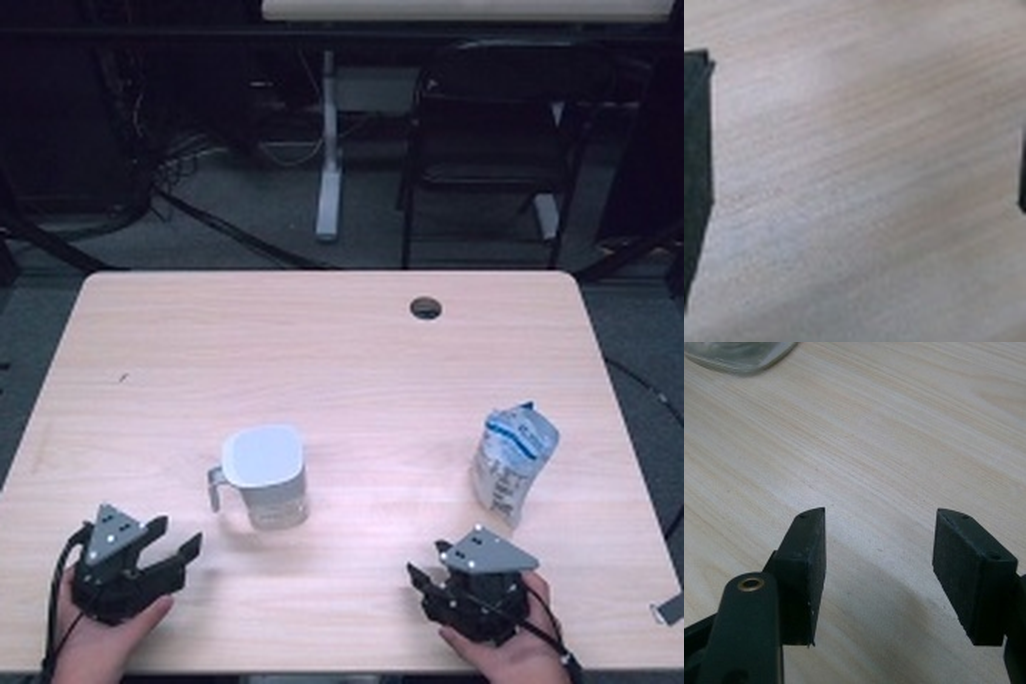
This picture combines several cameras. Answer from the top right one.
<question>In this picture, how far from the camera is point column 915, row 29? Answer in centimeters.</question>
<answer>16.5 cm.</answer>
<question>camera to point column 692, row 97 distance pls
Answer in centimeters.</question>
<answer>9.5 cm.</answer>
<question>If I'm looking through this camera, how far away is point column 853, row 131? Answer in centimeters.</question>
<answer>14.9 cm.</answer>
